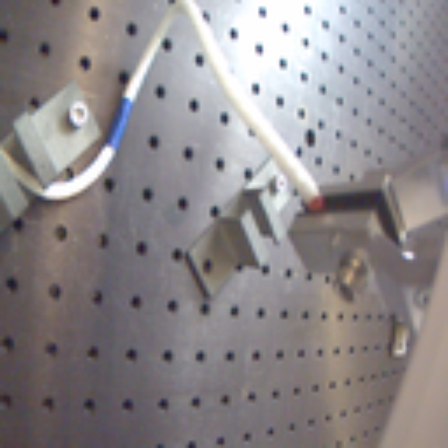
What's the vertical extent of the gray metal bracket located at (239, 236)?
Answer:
28 mm
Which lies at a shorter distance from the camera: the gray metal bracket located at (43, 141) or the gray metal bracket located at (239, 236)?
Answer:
the gray metal bracket located at (43, 141)
